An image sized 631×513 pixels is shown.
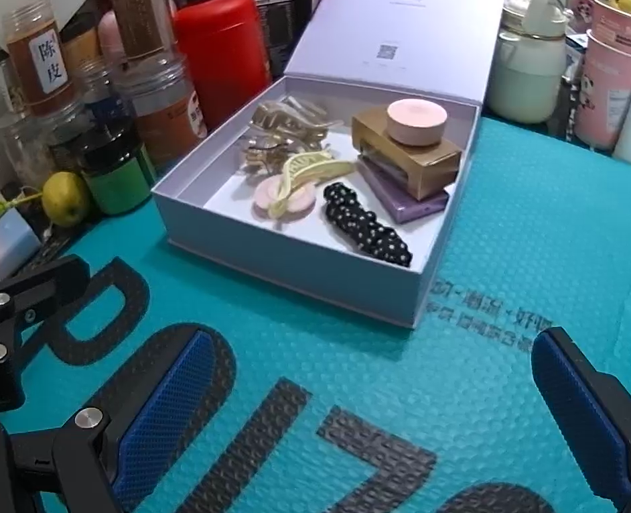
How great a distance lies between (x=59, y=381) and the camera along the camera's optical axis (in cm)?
26.5

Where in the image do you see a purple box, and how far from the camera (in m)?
[402,199], 0.332 m

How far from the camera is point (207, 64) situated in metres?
0.40

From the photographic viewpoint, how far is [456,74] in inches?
14.35

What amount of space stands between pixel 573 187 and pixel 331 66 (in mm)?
285

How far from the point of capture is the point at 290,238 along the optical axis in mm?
265

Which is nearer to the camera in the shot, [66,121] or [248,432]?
[248,432]

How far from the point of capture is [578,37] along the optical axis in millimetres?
483

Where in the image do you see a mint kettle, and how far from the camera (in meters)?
(530, 68), 0.376 meters

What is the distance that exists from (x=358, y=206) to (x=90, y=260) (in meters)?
0.25

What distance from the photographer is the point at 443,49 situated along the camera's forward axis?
0.37 m

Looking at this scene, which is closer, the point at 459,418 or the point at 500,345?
the point at 459,418

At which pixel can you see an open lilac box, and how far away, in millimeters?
[289, 253], 276 millimeters

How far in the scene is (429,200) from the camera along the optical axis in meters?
0.33

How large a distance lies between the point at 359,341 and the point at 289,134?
0.655ft

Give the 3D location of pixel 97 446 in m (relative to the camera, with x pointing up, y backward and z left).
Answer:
(-0.040, -0.071, 0.046)

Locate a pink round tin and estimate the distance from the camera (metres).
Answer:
(417,122), 0.304 metres

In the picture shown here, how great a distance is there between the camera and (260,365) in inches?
10.54

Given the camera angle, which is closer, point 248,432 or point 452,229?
point 248,432

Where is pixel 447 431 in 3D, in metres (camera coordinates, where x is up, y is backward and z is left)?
(-0.107, -0.222, -0.075)

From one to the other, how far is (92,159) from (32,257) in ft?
0.43

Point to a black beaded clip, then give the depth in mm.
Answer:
[369, 229], 308 mm
